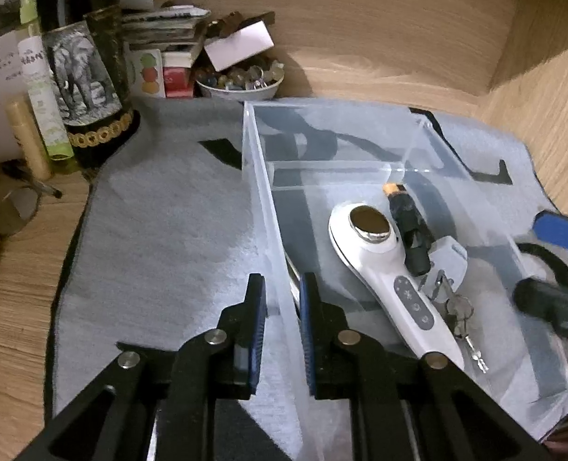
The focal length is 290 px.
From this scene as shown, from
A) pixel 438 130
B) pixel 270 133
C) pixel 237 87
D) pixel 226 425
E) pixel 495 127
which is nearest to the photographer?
pixel 226 425

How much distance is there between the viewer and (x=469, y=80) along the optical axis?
0.389m

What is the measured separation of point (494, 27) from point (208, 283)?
578 millimetres

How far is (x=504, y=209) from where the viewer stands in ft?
0.916

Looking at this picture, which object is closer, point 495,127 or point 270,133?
point 270,133

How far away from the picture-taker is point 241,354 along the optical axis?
7.7 centimetres

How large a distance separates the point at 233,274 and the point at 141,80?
0.719 ft

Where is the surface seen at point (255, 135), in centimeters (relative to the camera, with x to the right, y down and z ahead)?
(-1.7, -5.7, 16.4)

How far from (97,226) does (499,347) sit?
34.7 cm

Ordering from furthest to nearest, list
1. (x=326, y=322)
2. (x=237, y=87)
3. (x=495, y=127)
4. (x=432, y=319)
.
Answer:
1. (x=495, y=127)
2. (x=237, y=87)
3. (x=432, y=319)
4. (x=326, y=322)

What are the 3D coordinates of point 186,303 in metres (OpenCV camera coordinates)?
(-0.064, 0.049, 0.176)

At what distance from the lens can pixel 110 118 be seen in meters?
0.193

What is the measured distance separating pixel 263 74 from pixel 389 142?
161 mm

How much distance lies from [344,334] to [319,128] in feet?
0.557

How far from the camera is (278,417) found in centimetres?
13.9

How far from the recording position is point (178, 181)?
0.236 metres

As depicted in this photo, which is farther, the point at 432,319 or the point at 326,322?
the point at 432,319

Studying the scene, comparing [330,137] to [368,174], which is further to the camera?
[368,174]

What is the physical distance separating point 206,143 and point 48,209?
18.0cm

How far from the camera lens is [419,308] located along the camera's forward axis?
0.167 m

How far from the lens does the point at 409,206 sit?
19.1 cm

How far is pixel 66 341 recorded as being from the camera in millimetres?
141

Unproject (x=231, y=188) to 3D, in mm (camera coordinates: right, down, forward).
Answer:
(-45, -36, 240)
